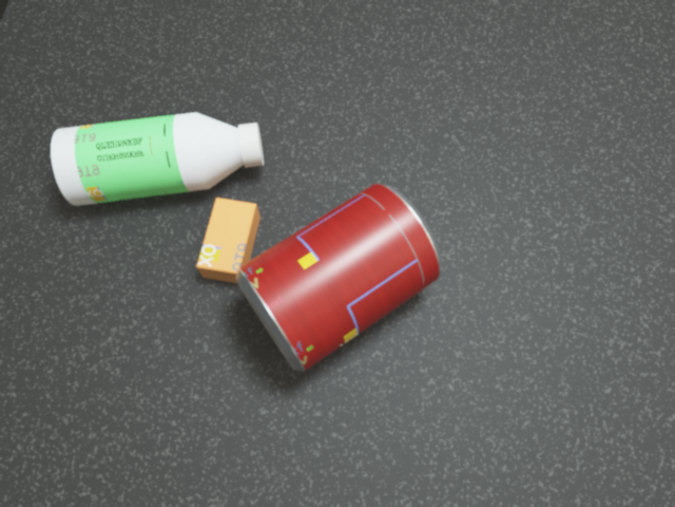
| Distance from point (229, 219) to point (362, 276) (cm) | 12 |
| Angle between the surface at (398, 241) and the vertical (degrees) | 70 |
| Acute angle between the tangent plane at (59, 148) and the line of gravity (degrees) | 86 |
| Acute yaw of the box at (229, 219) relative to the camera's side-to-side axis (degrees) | 80 |
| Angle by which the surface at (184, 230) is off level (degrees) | 0 |
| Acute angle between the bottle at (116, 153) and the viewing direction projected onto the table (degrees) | 82 |
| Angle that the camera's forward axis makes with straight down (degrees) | 22 |
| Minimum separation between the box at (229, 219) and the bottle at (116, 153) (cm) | 1 |
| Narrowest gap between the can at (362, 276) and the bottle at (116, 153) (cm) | 7 |
